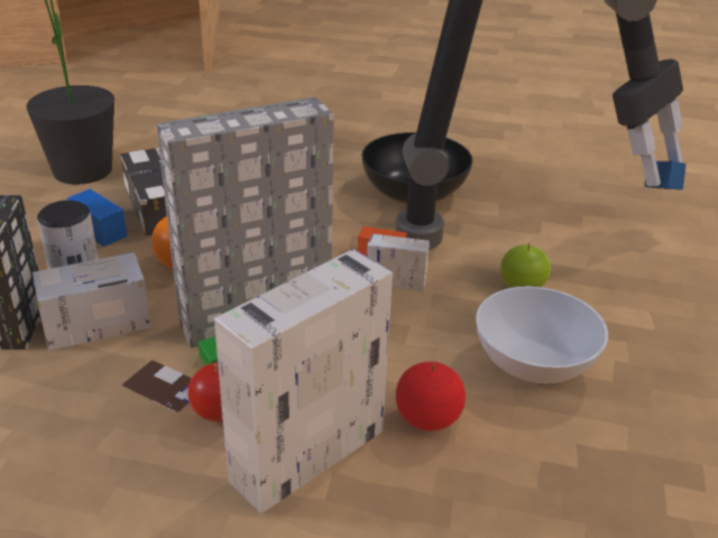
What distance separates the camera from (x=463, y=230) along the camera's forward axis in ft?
4.28

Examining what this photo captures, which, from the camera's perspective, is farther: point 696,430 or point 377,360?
point 696,430

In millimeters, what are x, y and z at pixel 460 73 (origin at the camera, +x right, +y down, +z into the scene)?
(132, -255, 1122)

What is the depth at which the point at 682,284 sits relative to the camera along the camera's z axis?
1204mm

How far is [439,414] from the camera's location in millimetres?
916

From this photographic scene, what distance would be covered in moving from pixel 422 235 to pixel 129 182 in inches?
18.18

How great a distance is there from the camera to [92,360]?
103.5cm

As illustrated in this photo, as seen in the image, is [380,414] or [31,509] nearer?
[31,509]

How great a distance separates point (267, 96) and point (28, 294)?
0.78 meters

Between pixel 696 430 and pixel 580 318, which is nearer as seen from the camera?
pixel 696 430

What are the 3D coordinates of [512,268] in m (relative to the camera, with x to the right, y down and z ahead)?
(0.203, -0.001, 1.145)

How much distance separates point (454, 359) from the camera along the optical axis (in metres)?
1.06

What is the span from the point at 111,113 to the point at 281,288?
0.70 m

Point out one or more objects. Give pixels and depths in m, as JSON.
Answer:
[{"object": "can", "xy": [66, 233], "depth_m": 1.069}, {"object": "card", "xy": [160, 386], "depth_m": 1.000}, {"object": "bowl", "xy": [541, 333], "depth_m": 1.089}]

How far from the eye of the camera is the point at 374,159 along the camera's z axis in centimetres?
140.8

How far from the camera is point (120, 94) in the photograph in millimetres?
1689

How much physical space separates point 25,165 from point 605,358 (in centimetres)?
99.1

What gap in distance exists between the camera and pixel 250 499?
859 mm
